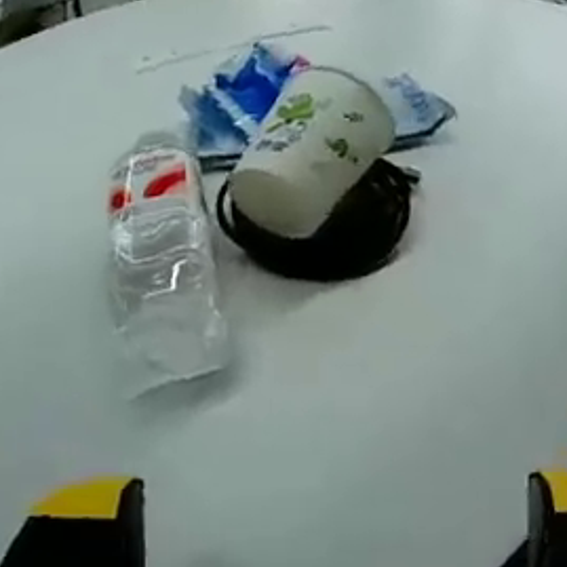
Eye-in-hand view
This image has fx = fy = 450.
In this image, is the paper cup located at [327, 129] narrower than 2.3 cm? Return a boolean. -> false
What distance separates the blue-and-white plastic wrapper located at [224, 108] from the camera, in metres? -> 0.336
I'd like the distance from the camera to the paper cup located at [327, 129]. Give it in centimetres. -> 21.5
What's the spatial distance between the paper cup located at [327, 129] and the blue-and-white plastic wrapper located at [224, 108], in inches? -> 6.4
